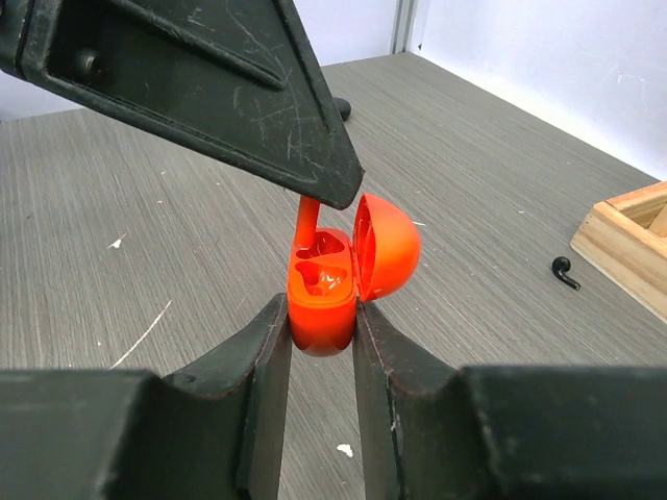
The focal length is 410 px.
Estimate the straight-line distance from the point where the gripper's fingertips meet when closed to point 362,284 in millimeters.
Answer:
33

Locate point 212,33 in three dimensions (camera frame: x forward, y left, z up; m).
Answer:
(0.096, 0.027, 0.052)

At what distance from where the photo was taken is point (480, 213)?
0.44 meters

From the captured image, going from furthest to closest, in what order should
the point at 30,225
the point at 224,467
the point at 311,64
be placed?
the point at 30,225, the point at 311,64, the point at 224,467

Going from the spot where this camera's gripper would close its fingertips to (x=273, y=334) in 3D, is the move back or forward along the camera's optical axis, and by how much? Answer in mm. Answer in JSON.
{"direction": "back", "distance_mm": 46}

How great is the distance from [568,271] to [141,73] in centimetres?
39.5

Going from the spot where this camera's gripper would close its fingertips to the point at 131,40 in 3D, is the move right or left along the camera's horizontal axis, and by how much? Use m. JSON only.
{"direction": "left", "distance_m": 0.043}

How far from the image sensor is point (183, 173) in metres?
0.47

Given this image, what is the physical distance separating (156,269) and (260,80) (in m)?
0.30

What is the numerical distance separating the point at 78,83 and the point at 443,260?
0.34 metres

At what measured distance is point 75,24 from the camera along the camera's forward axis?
3.36 inches

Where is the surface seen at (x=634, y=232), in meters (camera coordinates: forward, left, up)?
(0.345, -0.261, 0.019)

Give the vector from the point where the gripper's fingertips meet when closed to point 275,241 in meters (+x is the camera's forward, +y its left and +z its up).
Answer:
(0.244, 0.048, 0.031)

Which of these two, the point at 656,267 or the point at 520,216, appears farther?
the point at 520,216

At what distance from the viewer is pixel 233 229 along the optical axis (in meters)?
0.40

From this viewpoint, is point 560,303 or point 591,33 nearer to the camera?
point 560,303

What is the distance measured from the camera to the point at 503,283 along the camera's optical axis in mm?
366

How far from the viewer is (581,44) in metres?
0.57

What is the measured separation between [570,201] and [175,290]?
0.43 metres

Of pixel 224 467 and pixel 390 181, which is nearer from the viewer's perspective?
pixel 224 467

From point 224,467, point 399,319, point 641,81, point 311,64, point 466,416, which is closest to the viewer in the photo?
point 466,416

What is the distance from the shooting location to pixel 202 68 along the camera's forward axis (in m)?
0.10

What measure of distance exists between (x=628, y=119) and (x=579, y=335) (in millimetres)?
387

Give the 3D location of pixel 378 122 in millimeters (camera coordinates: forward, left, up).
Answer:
(581, -72, 188)

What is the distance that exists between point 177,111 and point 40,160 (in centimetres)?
48.6

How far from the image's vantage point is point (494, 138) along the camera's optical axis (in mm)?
564

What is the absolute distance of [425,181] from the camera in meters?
0.48
